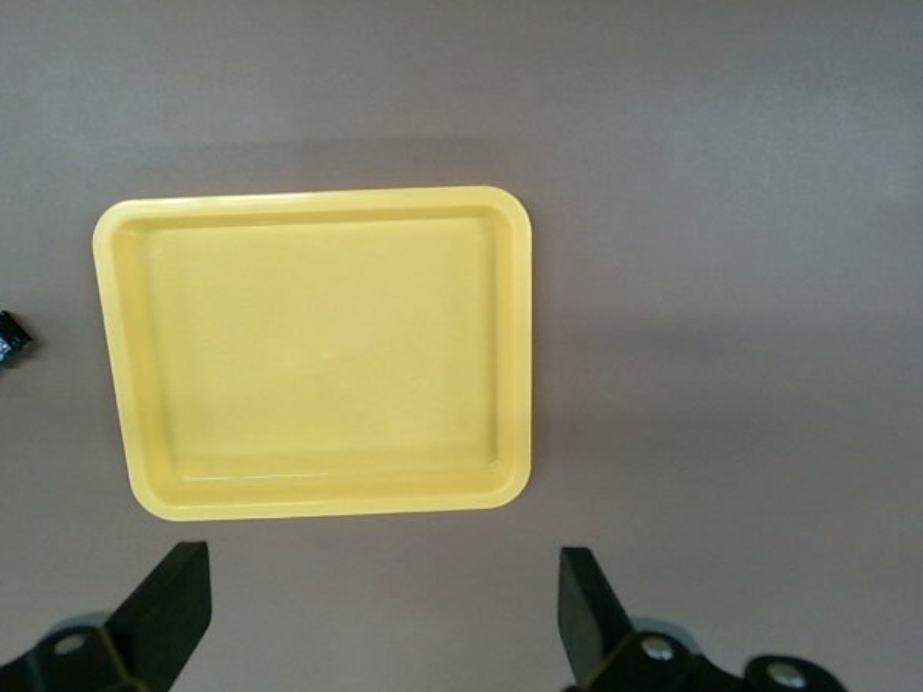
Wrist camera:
Q1. What left-right shift would put the TCP in line with the yellow tray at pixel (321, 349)? Round it.
A1. left 8 centimetres

Q2. How far is the yellow tray in front of your fingers, counting only the direction they point? Round it.
A2. 34 centimetres

Q3. End effector frame, image vertical: up or down toward the yellow tray?
A3. up

